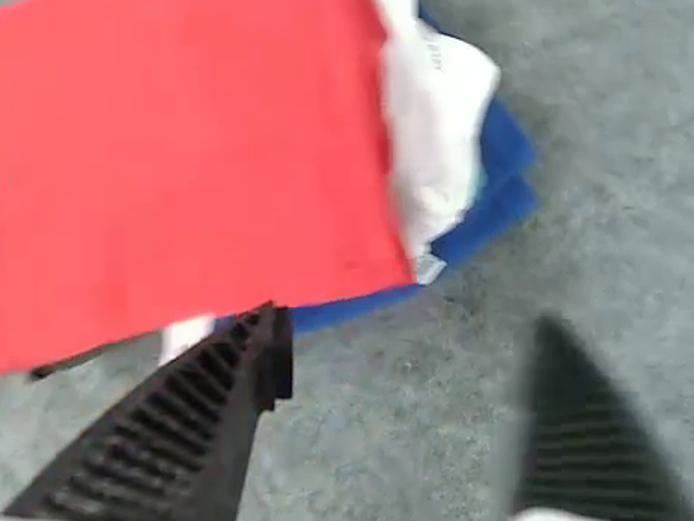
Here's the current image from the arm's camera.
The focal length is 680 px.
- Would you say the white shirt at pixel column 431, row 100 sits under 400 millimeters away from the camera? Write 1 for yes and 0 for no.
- 1
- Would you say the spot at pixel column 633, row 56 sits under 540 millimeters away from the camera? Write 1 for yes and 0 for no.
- 1
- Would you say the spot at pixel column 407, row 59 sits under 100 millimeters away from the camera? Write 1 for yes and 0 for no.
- 0
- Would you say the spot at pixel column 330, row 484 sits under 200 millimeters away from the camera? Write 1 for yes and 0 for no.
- 0
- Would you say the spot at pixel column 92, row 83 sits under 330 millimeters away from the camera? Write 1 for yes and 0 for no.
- 1
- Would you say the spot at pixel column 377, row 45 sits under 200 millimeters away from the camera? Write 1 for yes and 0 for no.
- 0
